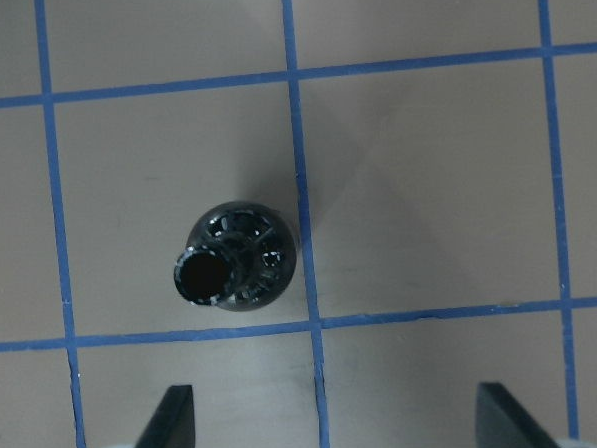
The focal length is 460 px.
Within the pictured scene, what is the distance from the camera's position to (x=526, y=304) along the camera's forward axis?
0.447 meters

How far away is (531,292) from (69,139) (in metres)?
0.473

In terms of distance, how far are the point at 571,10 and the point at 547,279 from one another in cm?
25.6

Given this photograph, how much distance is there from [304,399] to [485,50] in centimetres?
37.8

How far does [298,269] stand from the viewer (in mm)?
451

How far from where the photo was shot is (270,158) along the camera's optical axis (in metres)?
0.449

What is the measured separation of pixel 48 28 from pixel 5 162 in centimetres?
13.8

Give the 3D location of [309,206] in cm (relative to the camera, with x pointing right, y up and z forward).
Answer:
(1.1, 1.7, 45.0)

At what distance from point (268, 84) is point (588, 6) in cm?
31.1

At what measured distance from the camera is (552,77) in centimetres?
44.2

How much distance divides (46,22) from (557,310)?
0.569 metres

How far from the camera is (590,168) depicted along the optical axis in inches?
17.44

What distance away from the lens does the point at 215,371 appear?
0.455 metres

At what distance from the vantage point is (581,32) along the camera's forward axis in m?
0.440

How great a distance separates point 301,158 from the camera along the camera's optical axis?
44.9cm

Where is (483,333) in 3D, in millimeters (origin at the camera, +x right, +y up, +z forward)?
(179, -106, 449)

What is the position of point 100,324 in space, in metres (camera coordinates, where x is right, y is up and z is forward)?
(-0.196, -0.100, 0.457)

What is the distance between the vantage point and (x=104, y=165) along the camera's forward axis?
45.4 centimetres
